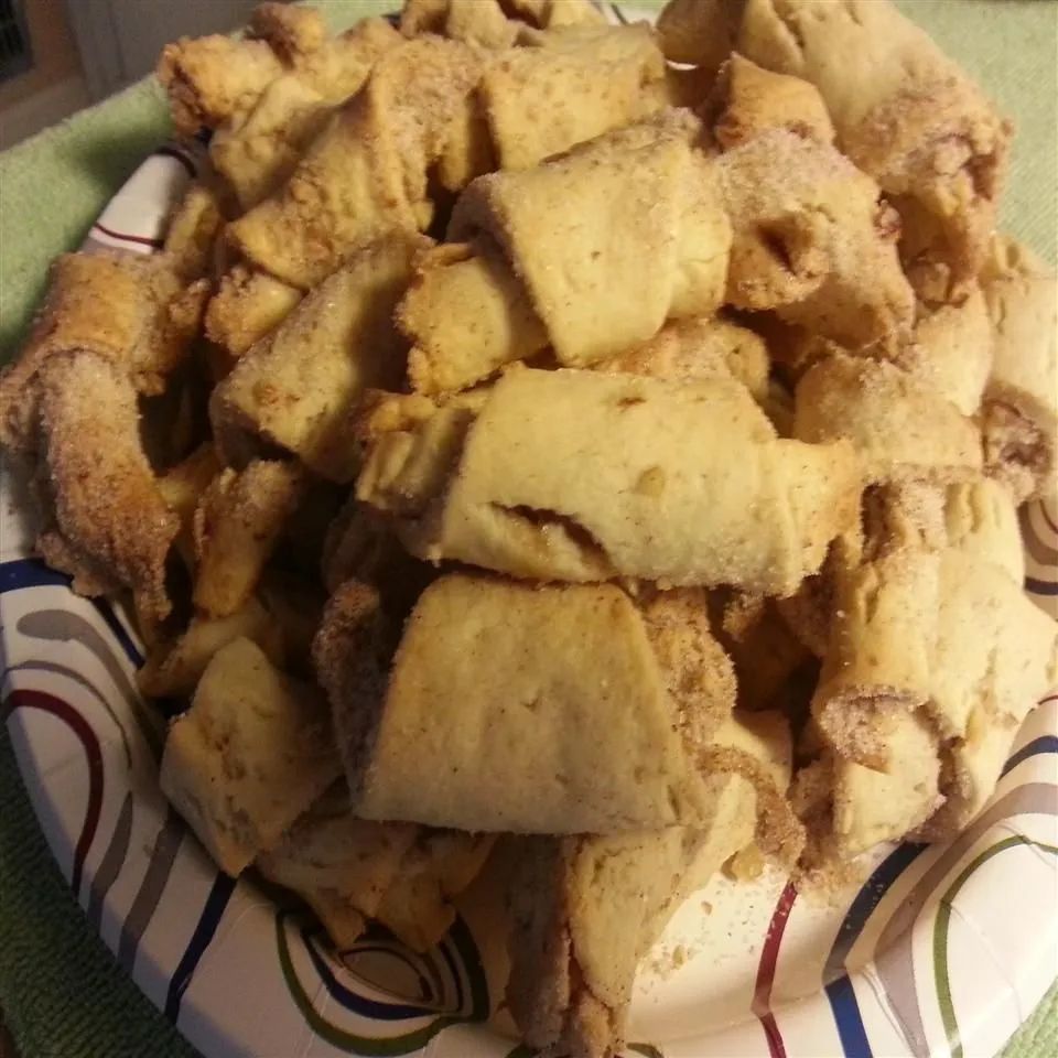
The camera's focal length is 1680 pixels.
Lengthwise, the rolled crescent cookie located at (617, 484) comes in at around sixty-three millimetres.
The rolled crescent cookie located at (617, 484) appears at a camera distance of two hundred fourteen millimetres.
